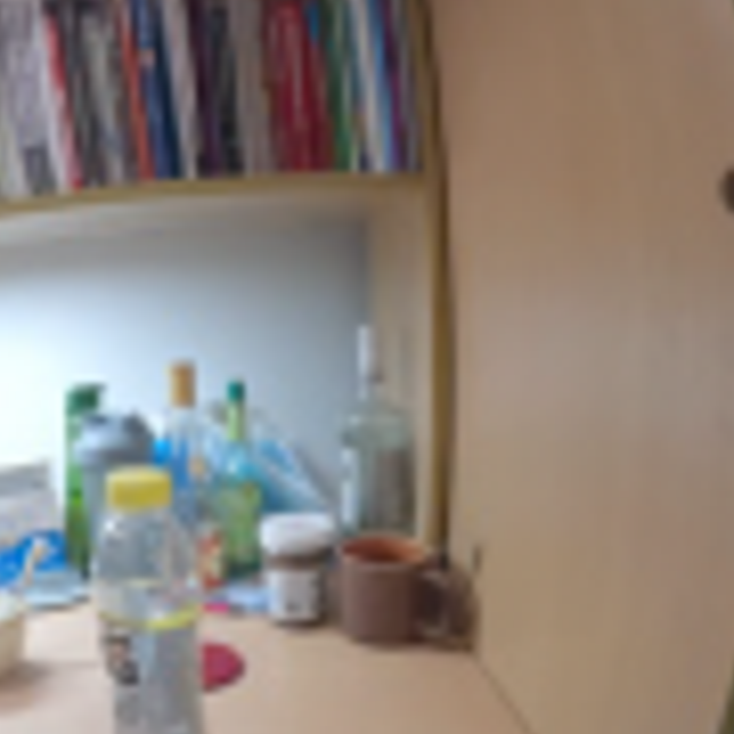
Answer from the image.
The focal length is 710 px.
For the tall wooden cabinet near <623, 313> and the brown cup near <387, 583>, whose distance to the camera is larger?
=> the brown cup
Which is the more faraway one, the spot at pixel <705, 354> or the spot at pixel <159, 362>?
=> the spot at pixel <159, 362>
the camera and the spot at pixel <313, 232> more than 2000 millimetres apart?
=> no
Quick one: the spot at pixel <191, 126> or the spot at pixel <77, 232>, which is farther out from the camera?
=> the spot at pixel <77, 232>
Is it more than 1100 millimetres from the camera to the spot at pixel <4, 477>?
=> no
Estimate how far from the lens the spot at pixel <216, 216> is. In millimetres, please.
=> 876 millimetres
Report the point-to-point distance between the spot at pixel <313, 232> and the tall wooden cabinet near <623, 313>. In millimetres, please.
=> 742 millimetres
